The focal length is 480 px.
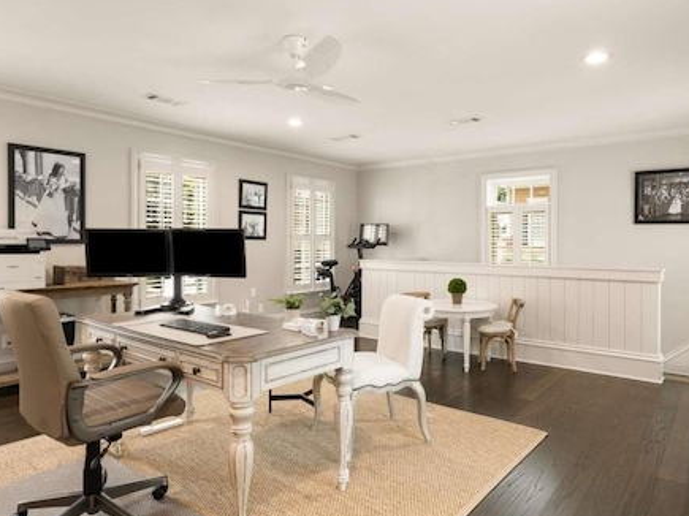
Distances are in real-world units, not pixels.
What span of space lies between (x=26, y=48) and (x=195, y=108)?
1.61 meters

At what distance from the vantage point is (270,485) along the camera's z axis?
264 centimetres

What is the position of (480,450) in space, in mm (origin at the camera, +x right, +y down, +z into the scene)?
(855, 1194, 3005)

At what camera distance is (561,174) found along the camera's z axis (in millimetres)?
6096

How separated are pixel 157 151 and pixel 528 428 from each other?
460cm

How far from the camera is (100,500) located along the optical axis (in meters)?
2.22

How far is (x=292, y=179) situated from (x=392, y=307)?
13.4 feet

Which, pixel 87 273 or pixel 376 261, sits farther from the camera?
pixel 376 261

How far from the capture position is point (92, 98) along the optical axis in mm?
4534

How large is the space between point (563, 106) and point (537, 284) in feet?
6.02

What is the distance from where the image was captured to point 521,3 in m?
2.51

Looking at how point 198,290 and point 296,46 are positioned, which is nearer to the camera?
point 296,46

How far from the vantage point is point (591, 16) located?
2629 millimetres

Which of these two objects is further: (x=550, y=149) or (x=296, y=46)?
(x=550, y=149)

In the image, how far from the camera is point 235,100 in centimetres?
451

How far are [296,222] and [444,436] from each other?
4467 mm

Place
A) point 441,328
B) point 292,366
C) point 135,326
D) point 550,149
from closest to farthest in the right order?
point 292,366 < point 135,326 < point 441,328 < point 550,149

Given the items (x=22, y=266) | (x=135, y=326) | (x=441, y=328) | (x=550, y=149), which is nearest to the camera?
(x=135, y=326)

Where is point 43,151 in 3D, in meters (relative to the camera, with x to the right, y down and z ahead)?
(-2.74, -0.99, 4.56)

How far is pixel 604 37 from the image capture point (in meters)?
2.89

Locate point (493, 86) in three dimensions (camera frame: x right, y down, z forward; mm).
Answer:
(1253, -1442, 3910)

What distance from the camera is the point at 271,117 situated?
16.7 feet

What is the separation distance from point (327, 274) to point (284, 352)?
204 inches
